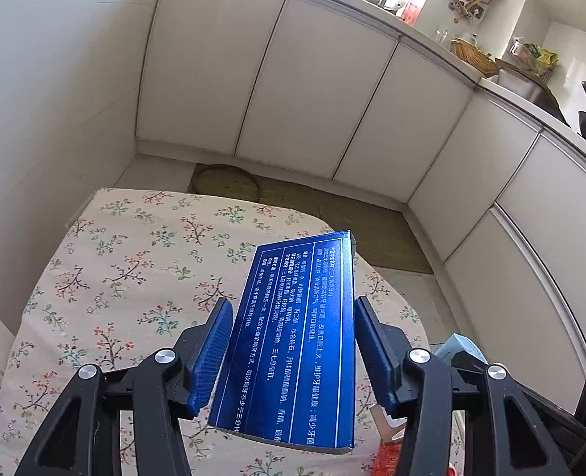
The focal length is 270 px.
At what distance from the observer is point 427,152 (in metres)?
1.03

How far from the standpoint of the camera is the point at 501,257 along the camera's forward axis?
0.69 m

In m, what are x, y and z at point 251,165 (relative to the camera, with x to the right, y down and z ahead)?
(-0.162, -0.282, 1.042)

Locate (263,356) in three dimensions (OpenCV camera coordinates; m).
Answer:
(-0.011, 0.043, 0.094)

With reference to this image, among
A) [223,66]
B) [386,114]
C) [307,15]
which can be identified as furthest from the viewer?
[386,114]

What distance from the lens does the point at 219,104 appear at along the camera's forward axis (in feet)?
2.73

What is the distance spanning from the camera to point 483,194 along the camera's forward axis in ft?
2.60

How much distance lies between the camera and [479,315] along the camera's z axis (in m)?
0.73

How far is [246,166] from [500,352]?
3.680 ft

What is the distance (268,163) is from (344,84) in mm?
414

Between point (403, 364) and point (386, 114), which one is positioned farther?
point (386, 114)

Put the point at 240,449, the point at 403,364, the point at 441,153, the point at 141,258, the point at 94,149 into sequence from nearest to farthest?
the point at 403,364 → the point at 240,449 → the point at 141,258 → the point at 94,149 → the point at 441,153

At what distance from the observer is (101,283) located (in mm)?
291

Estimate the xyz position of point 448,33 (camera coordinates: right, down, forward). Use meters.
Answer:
(0.823, -1.085, 0.977)

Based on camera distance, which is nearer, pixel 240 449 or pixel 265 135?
pixel 240 449

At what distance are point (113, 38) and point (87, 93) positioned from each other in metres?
0.16

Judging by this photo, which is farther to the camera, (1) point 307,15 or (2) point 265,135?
(2) point 265,135

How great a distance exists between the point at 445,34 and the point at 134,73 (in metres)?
1.45

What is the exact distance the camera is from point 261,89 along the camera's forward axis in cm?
81.3

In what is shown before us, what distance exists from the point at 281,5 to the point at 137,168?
763 millimetres

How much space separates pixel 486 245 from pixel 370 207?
0.57 meters

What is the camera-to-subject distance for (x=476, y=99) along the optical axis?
82.0cm

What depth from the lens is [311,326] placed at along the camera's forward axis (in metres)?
0.10
